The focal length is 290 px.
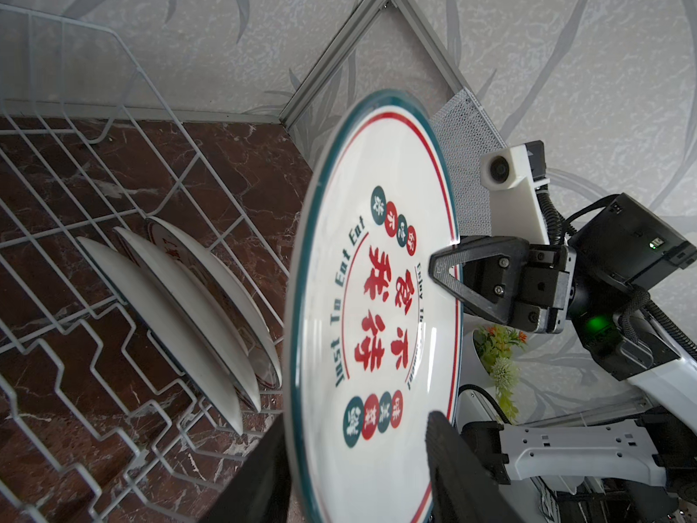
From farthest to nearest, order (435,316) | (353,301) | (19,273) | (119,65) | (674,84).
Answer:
(674,84)
(119,65)
(19,273)
(435,316)
(353,301)

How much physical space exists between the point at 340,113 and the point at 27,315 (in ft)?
2.187

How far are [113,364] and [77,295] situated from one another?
0.076m

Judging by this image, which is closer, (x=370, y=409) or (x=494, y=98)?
(x=370, y=409)

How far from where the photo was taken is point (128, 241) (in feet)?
0.699

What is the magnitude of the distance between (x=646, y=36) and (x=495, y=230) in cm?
53.0

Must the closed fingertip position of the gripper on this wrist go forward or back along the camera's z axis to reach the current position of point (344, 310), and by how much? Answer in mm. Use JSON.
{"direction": "forward", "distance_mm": 23}

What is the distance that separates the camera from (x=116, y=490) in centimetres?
27.2

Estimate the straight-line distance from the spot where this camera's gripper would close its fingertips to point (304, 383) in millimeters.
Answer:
37

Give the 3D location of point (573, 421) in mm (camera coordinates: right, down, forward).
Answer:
(569, 377, 715)

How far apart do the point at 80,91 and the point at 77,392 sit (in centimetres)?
37.5

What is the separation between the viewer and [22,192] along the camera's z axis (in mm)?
323

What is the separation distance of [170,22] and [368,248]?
492 millimetres

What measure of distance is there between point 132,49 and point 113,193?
0.643ft

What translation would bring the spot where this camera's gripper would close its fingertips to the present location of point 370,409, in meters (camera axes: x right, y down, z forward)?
(0.007, 0.013, 0.041)

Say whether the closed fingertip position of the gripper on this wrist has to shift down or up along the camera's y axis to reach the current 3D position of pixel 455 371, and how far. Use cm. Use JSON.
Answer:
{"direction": "down", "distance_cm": 2.9}

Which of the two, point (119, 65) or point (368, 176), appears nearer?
point (368, 176)

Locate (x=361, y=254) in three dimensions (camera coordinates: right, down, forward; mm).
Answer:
(6, -3, 129)

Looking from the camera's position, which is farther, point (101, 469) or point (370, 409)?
point (101, 469)

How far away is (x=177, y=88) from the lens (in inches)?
20.44

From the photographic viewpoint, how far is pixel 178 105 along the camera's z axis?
0.551 meters

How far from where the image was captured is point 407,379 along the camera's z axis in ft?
0.575

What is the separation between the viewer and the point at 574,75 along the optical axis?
1.720 ft

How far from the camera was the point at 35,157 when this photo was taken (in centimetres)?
34.6

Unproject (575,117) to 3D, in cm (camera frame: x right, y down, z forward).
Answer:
(43.8, -25.9, 54.2)

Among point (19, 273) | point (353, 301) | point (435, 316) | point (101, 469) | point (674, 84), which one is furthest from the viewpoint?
point (674, 84)

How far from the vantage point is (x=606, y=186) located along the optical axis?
555mm
